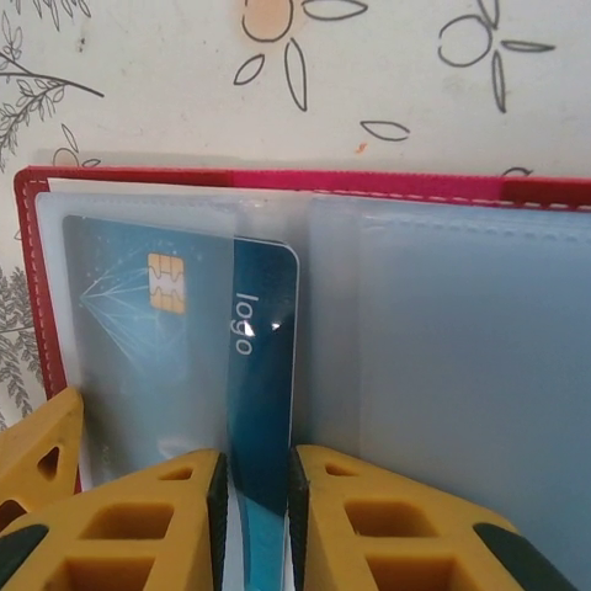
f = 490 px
Are my fingertips within 5 cm of the blue credit card seen at column 185, row 374? True or false?
True

